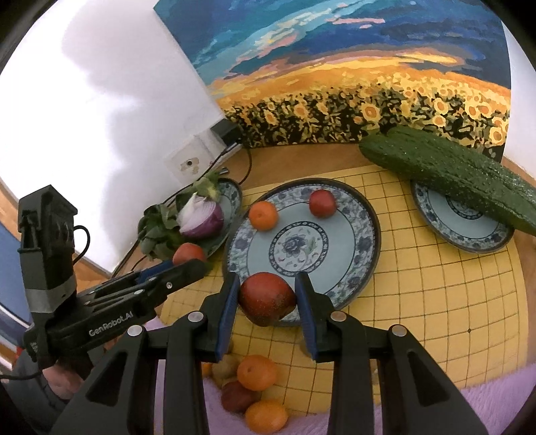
Suppose a radar at the camera lens pinged once. Would the echo off the dark red fruit at (267,298) arrive after the echo off the orange at (263,215)? -> no
Is `depth(the orange at (263,215)) - depth(the dark red fruit at (267,298))` positive or negative? -> positive
